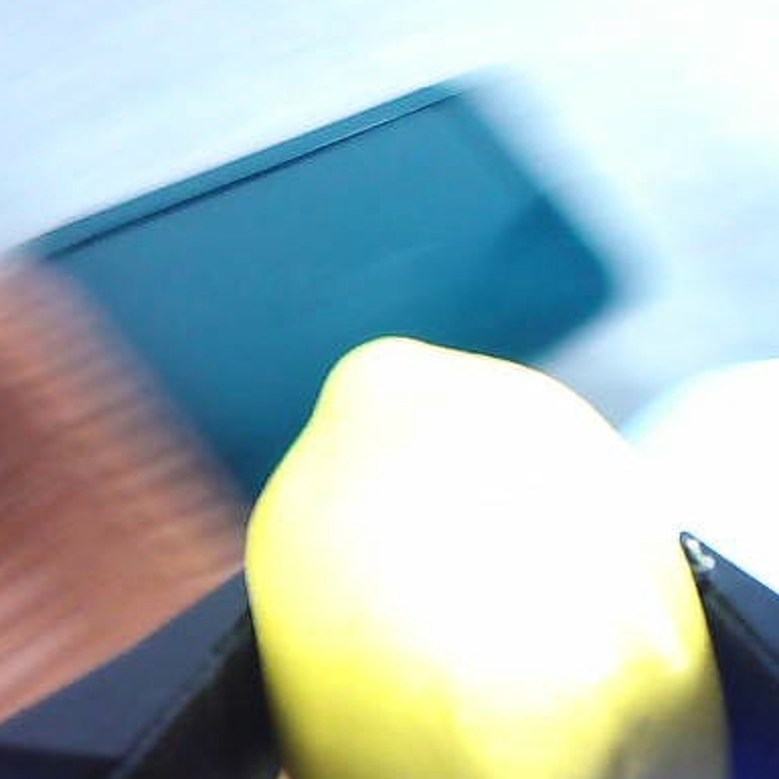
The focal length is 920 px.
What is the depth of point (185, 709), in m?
0.075
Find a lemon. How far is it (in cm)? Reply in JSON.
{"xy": [492, 680], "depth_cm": 8.3}
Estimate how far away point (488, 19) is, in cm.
55.8
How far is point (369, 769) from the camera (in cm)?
5.9
